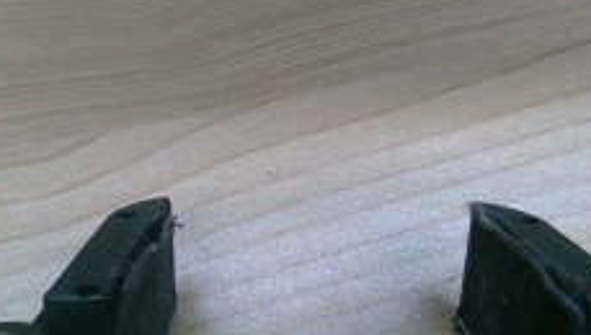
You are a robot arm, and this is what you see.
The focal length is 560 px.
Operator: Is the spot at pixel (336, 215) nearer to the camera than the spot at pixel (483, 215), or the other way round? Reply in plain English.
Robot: That's the spot at pixel (483, 215).
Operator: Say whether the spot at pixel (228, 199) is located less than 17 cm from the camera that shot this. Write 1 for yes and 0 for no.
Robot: 1
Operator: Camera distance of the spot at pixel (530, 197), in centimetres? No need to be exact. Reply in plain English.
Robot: 13 cm or so.
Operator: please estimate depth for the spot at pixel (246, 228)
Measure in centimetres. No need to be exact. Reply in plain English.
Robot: I'd say 12 cm.
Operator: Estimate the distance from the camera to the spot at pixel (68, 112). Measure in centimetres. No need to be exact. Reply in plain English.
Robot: Approximately 13 cm.
